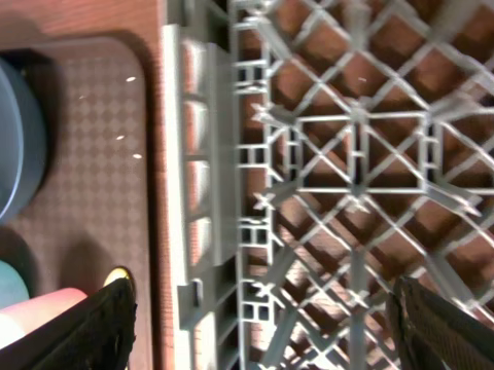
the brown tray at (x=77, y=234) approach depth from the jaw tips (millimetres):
224
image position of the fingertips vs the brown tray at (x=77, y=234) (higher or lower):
lower
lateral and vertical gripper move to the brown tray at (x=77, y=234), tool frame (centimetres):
left by 19.0, then down by 12.4
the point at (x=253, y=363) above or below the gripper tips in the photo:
below
